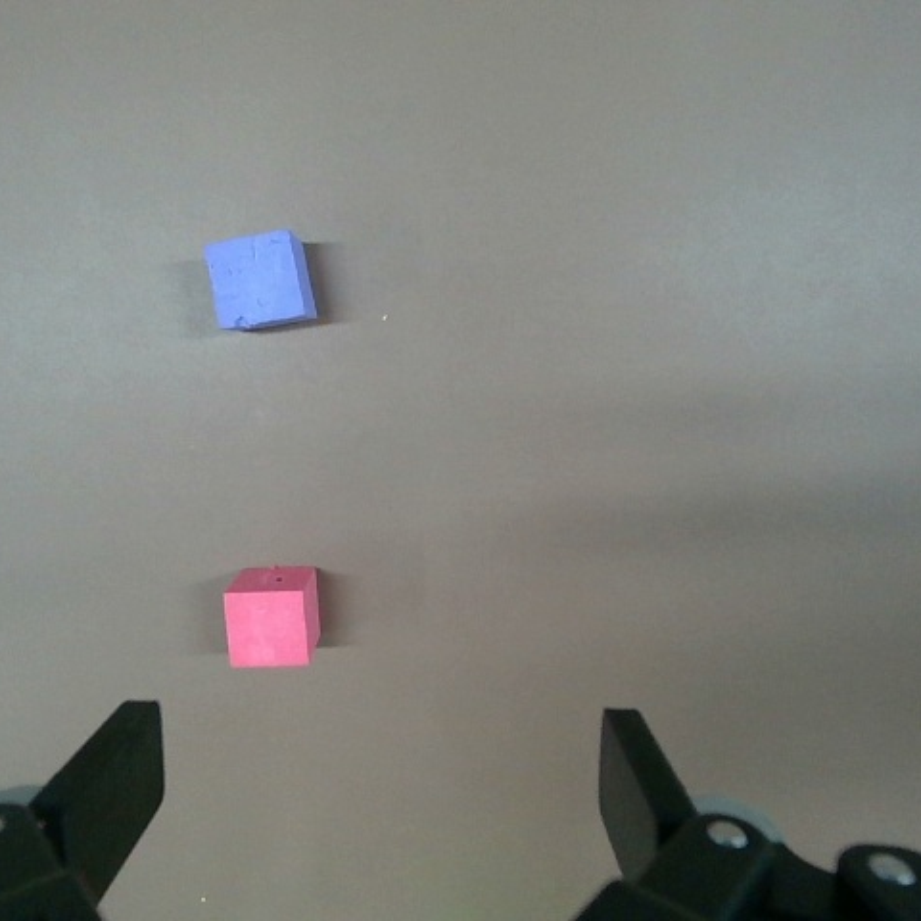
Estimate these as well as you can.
1. In your own frame, how far and which ways do you need to move to touch the purple cube at (259,281)? No need to be exact. Tell me briefly.
107 mm to the left, 160 mm up and 363 mm forward in the hand's frame.
2. Determine whether the pinkish-red cube at (271,616) is within 170 mm of the end-effector fingertips. (yes/no)
No
